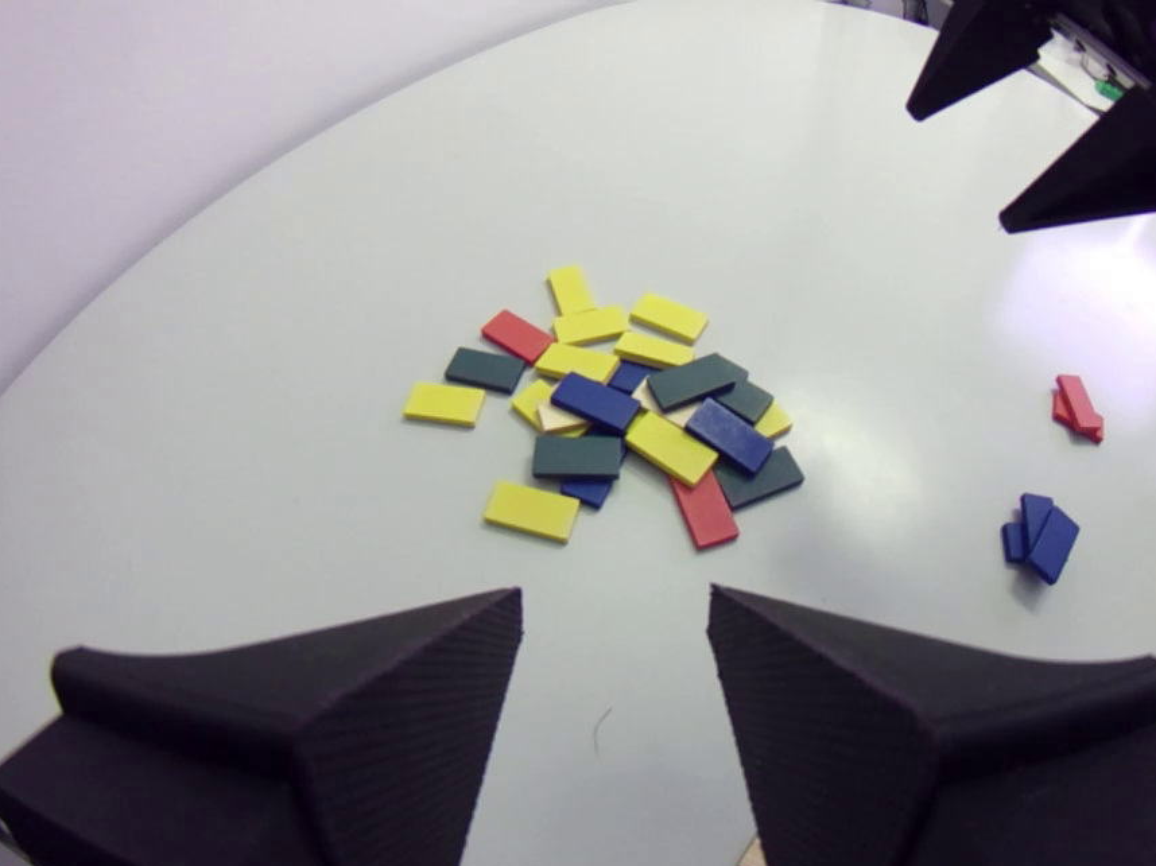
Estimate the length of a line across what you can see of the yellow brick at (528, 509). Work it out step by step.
Physical size ≈ 4.1 cm
Edges: (490, 499), (572, 521)
Size in the image = √((572 − 490)² + (521 − 499)²) = 85 px
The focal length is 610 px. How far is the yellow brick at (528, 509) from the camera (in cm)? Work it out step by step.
Distance from the camera = focal length × physical size ÷ size in the image = 610 × 4.1 ÷ 85 = 29.4 cm
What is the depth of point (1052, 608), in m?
0.253
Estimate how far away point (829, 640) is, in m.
0.085
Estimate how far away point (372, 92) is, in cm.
55.5
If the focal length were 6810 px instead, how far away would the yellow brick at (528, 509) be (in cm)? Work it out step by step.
Distance from the camera = focal length × physical size ÷ size in the image = 6810 × 4.1 ÷ 85 = 328.5 cm
